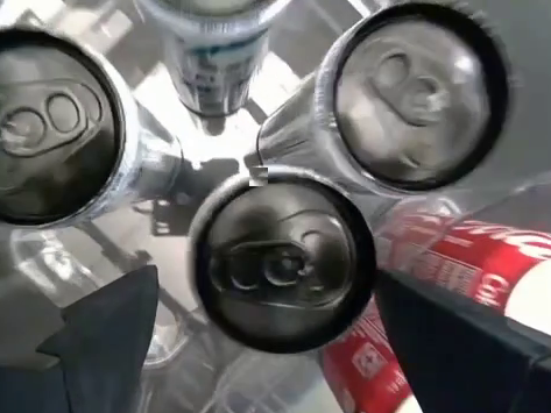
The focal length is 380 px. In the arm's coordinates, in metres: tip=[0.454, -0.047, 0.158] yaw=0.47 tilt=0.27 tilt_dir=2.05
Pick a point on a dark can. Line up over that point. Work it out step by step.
Dark can: pixel (283, 258)
Where the gripper would land: (267, 276)
Offset right in the image ≈ 0.004 m
Offset up in the image ≈ 0.006 m
Image right, in the arm's axes = (cos(yaw), sin(yaw)) = (cos(0.47), sin(0.47)) = (0.892, 0.453)
Image up, in the arm's axes = (-sin(yaw), cos(yaw)) = (-0.453, 0.892)
Move = offset right × image right + offset up × image up = 0.004 × (0.892, 0.453) + 0.006 × (-0.453, 0.892) = (0.001, 0.007) m
Goal = tip + move = (0.454, -0.047) + (0.001, 0.007) = (0.455, -0.040) m
Length of the move = √(0.001² + 0.007²) = 0.007 m
Lined up to begin with (within 0.02 m)? 0.007 < 0.02, so yes
